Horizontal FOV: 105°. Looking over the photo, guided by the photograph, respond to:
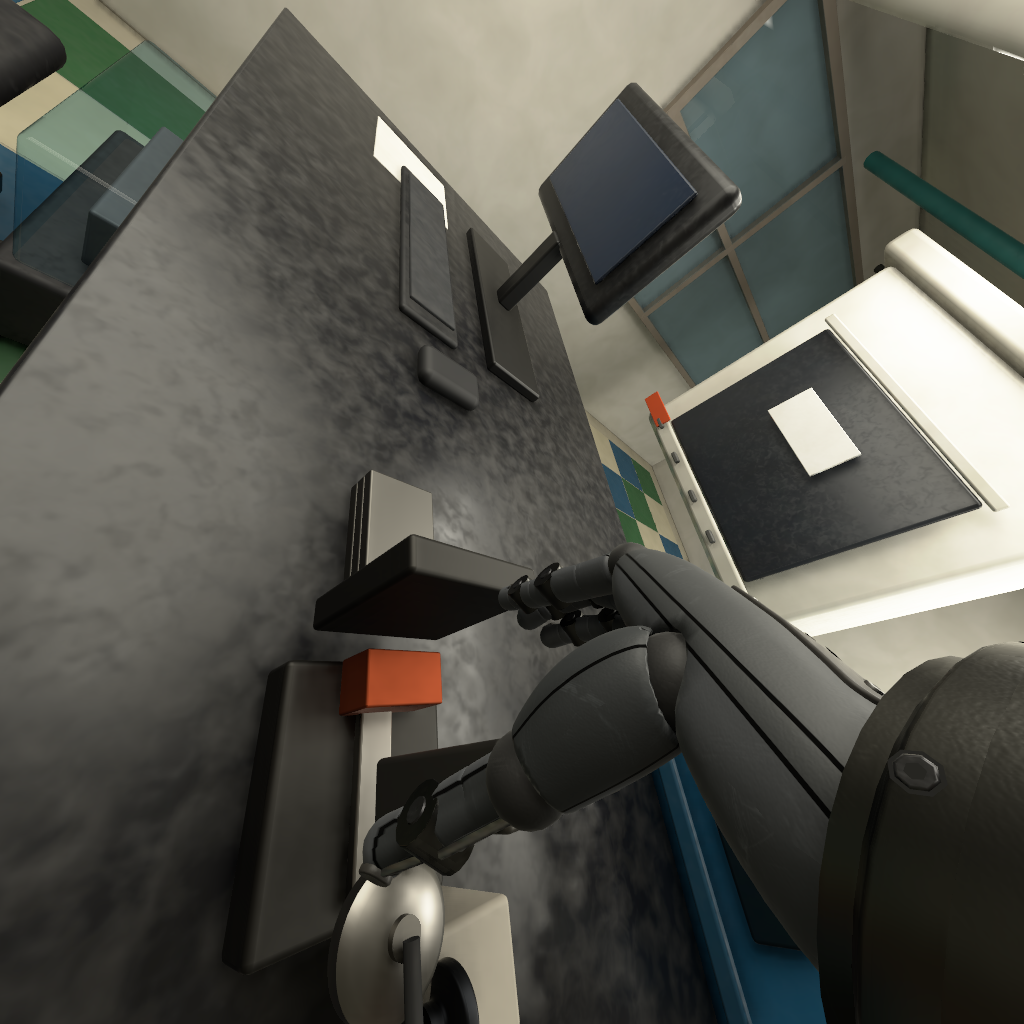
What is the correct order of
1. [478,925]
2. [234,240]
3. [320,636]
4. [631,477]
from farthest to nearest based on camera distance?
[631,477] → [234,240] → [320,636] → [478,925]

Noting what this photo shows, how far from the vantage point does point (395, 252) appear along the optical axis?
1.132 m

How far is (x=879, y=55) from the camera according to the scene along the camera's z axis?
2.425 metres

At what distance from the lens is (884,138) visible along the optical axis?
280.0 cm

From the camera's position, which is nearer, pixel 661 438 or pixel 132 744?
pixel 132 744

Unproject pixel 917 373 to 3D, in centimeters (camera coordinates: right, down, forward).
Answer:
(201.3, -68.8, 193.7)

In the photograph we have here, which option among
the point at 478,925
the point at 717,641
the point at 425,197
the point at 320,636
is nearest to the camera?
the point at 717,641

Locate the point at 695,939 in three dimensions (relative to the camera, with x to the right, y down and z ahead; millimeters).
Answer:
(370, 862, 787)

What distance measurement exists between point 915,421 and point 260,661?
2609 millimetres

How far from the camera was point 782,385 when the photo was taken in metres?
2.267

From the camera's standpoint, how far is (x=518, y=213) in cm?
288.9

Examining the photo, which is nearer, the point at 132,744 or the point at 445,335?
the point at 132,744

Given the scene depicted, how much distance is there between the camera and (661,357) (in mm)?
4228

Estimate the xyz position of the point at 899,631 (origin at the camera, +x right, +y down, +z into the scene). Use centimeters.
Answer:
(367.9, 113.5, 370.5)

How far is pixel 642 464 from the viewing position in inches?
223.98

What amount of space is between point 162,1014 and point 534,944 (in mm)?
439

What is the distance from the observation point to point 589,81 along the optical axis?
92.51 inches

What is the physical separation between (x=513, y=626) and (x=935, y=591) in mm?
2248

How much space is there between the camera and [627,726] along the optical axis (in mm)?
69

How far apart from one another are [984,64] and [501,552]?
391.7 centimetres

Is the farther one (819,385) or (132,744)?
(819,385)

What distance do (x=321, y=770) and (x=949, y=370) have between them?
2.865 meters

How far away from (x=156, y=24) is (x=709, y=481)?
378.9 cm
